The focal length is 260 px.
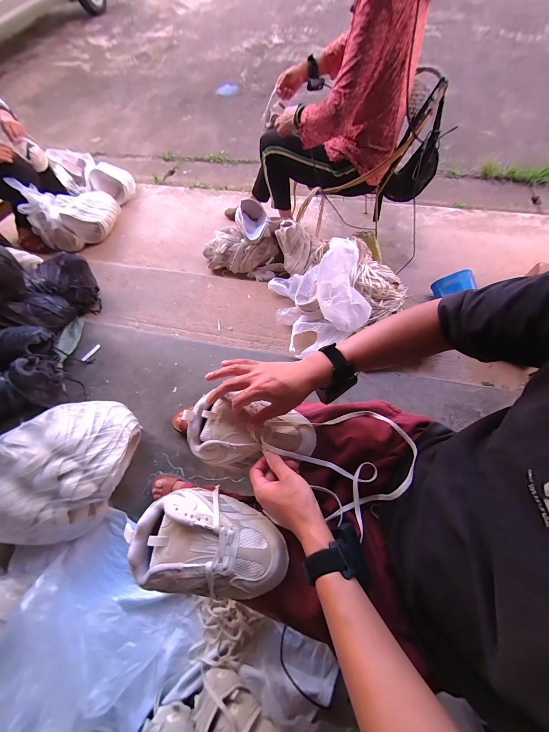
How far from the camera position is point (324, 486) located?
1.372ft

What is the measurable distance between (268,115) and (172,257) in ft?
2.514

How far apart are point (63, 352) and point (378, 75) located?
1.352 m

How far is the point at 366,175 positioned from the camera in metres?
0.855

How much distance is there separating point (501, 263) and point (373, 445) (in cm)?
119.6

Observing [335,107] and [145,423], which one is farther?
[145,423]

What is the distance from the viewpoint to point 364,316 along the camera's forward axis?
2.996ft

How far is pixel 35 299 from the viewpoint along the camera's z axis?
1026mm

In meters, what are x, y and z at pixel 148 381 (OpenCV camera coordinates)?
(-0.501, 0.061, 1.019)

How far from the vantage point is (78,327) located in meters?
1.119

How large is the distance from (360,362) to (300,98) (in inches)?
48.26

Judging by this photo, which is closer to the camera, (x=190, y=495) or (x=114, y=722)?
(x=190, y=495)

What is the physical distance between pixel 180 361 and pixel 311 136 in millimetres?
914

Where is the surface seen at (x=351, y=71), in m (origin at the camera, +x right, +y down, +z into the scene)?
(0.192, -0.736, 0.639)

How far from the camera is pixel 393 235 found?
1.292 meters

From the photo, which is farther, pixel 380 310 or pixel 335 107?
pixel 380 310

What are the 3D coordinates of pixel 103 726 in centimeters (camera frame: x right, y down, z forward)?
(-40.5, 85.3, 60.4)

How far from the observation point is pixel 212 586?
348mm

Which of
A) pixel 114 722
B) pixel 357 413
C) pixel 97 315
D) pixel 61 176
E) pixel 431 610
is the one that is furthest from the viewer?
pixel 61 176

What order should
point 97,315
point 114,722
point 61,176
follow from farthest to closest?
point 61,176
point 97,315
point 114,722

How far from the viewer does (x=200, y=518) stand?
0.356m

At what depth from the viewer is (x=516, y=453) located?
0.247m

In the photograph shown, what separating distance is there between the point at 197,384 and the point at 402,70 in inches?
43.74
